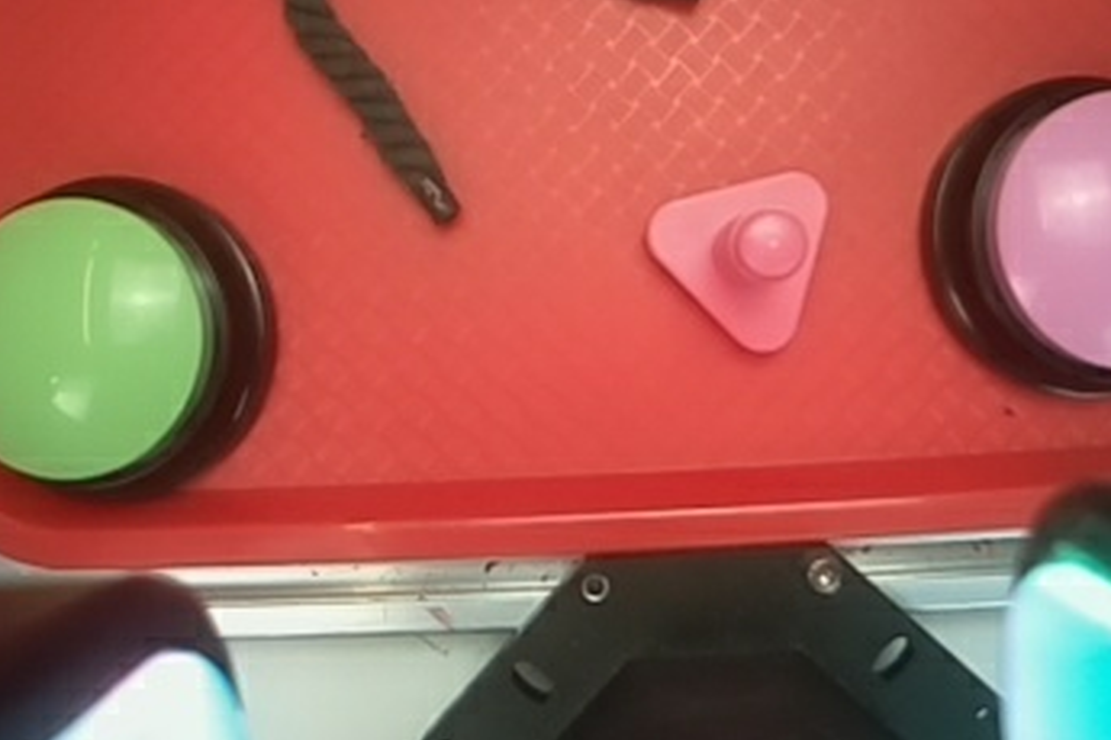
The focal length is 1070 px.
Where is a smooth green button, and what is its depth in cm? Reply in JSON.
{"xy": [75, 349], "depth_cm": 25.4}
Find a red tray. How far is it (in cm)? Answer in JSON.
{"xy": [497, 387], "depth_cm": 28.9}
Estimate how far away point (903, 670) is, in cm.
26.8
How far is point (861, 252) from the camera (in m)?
0.29
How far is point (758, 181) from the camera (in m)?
0.28
